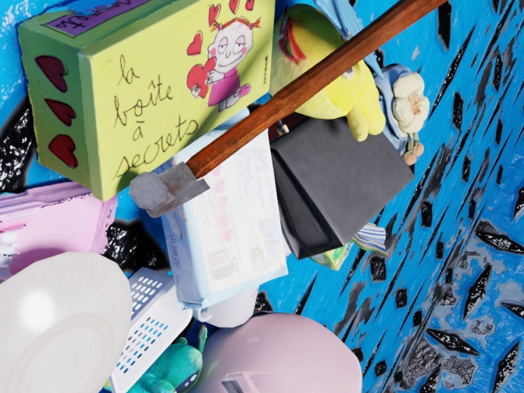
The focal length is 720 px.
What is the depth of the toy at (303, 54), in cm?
78.3
